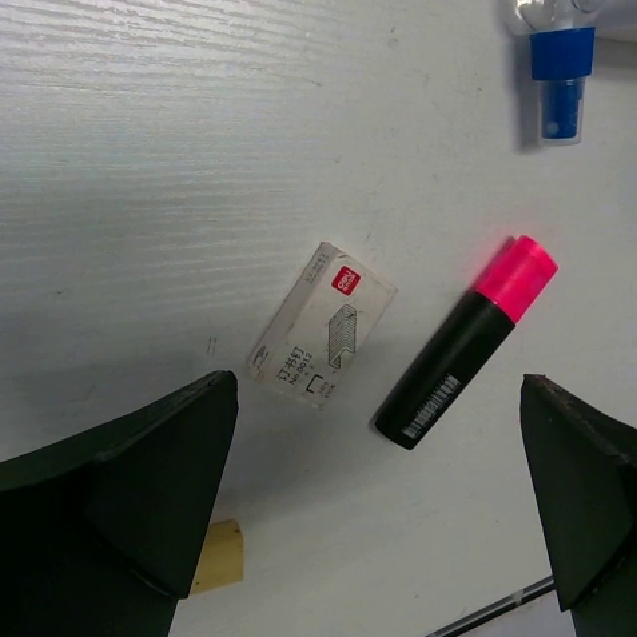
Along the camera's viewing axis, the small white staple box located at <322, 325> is 185 millimeters out.
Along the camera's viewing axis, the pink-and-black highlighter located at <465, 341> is 223 millimeters out.
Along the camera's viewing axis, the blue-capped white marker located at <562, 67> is 189 millimeters out.
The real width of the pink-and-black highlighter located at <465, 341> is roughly 26 millimeters.
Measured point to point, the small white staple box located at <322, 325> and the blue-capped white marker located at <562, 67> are 128 millimeters apart.
